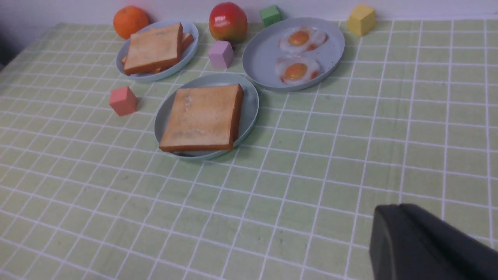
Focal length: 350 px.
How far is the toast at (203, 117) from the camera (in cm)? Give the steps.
True size ≈ 11.6 cm
Opposite edges: (169, 119), (240, 116)
Size in pixels = sqrt((240 - 169)^2 + (119 - 116)^2) = 71 px
Distance = focal length * true size / size in pixels = 350 * 11.6 / 71 = 57.2 cm
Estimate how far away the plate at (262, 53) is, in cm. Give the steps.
True size ≈ 18.5 cm
Opposite edges: (245, 70), (343, 37)
Size in pixels = sqrt((343 - 245)^2 + (70 - 37)^2) = 103 px
Distance = focal length * true size / size in pixels = 350 * 18.5 / 103 = 62.9 cm
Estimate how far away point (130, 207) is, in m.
0.537
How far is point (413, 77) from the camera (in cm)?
55.1
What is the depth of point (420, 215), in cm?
9.4
